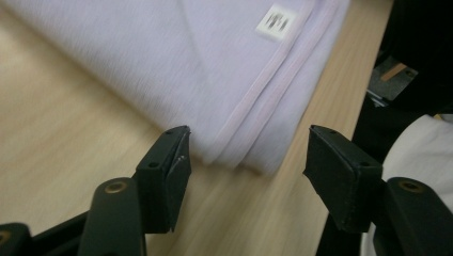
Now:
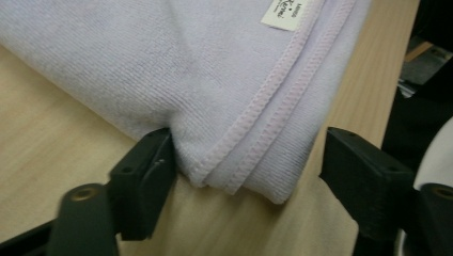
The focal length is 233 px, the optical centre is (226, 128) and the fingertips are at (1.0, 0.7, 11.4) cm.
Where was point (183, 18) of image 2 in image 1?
[193, 24]
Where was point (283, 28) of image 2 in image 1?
[272, 38]
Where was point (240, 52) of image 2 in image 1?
[237, 55]
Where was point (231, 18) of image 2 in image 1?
[231, 26]
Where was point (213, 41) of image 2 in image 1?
[216, 45]
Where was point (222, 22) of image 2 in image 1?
[224, 29]
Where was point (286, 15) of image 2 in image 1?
[275, 28]
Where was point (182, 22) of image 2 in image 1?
[192, 28]
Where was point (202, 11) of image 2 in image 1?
[208, 18]
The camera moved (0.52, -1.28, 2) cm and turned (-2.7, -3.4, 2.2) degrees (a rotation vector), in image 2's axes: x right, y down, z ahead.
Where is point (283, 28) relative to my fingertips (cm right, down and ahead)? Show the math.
Match in image 1: (272, 38)
Lens distortion: small
With the camera's turn undone = (272, 38) rotated by (2.7, 3.4, -2.2) degrees = (284, 22)
Disparity in y = 22 − 28 = -6 px, too small to triangulate
Depth ≈ 11.4 cm
Right of the camera = (x − centre x) × depth / focal length = (283 − 226) × 11.4 / 233 = 2.8 cm
Down from the camera = (y − centre y) × depth / focal length = (28 − 128) × 11.4 / 233 = -4.9 cm
Offset = (right, down, depth) − fingertips = (2.8, -4.9, 11.4) − (1.0, 0.7, 11.4) = (1.8, -5.6, 0.0) cm
Between the fingers? no
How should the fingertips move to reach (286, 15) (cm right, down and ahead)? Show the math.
Match in image 1: (275, 28)
Lens distortion: small
With the camera's turn undone = (275, 28) rotated by (2.7, 3.4, -2.2) degrees = (287, 11)
Disparity in y = 11 − 15 = -4 px, too small to triangulate
Depth ≈ 12.0 cm
Right of the camera = (x − centre x) × depth / focal length = (286 − 226) × 12.0 / 233 = 3.1 cm
Down from the camera = (y − centre y) × depth / focal length = (15 − 128) × 12.0 / 233 = -5.8 cm
Offset = (right, down, depth) − fingertips = (3.1, -5.8, 12.0) − (1.0, 0.7, 11.4) = (2.1, -6.5, 0.6) cm
Between the fingers? no
